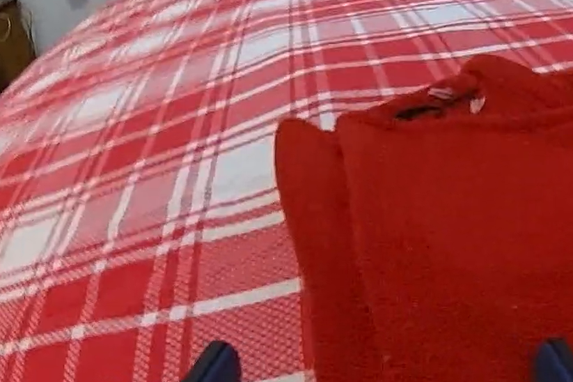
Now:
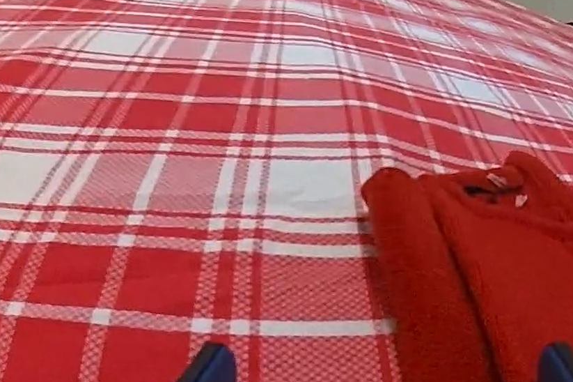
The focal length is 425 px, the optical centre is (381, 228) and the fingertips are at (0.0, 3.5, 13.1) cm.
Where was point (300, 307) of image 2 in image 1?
[231, 281]
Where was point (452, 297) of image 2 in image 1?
[358, 234]
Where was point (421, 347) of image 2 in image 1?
[319, 297]
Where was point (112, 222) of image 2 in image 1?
[92, 254]
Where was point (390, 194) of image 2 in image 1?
[288, 149]
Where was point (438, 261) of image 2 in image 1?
[343, 200]
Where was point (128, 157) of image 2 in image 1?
[106, 197]
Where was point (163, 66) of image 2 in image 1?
[137, 109]
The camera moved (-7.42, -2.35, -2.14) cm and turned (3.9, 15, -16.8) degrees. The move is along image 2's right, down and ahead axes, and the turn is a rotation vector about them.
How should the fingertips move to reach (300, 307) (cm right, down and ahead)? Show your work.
Match in image 1: (231, 281)
Lens distortion: small
Without the rotation = (231, 281) rotated by (-3.9, -15, 16.8) degrees = (74, 249)
Disparity in x = 74 − 300 = -226 px
Pixels from centre = 74 − 381 = -307 px
Depth = (focal length × move right − pixels from centre × move ahead) ÷ disparity = (425 × (-7.42) − (-307) × (-2.14)) ÷ (-226) = (-3153.5 − 656.98) ÷ (-226) = -3810.48 ÷ (-226) = 16.9 cm
Right of the camera = (x − centre x) × depth ÷ focal length = (300 − 381) × 16.9 ÷ 425 = -3.2 cm
Down from the camera = (y − centre y) × depth ÷ focal length = (307 − 228) × 16.9 ÷ 425 = 3.1 cm
From the fingertips = (right, down, depth) − fingertips = (-3.2, 3.1, 16.9) − (0.0, 3.5, 13.1) = (-3.2, -0.4, 3.8) cm
Is that point where the fingertips would close? no
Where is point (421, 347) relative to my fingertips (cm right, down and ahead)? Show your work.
Match in image 1: (319, 297)
Lens distortion: small
Without the rotation = (319, 297) rotated by (-3.9, -15, 16.8) degrees = (174, 294)
Disparity in x = 174 − 421 = -247 px
Pixels from centre = 174 − 381 = -207 px
Depth = (focal length × move right − pixels from centre × move ahead) ÷ disparity = (425 × (-7.42) − (-207) × (-2.14)) ÷ (-247) = (-3153.5 − 442.98) ÷ (-247) = -3596.48 ÷ (-247) = 14.6 cm
Right of the camera = (x − centre x) × depth ÷ focal length = (421 − 381) × 14.6 ÷ 425 = 1.4 cm
Down from the camera = (y − centre y) × depth ÷ focal length = (347 − 228) × 14.6 ÷ 425 = 4.1 cm
From the fingertips = (right, down, depth) − fingertips = (1.4, 4.1, 14.6) − (0.0, 3.5, 13.1) = (1.4, 0.6, 1.5) cm
Is that point where the fingertips would close? maybe
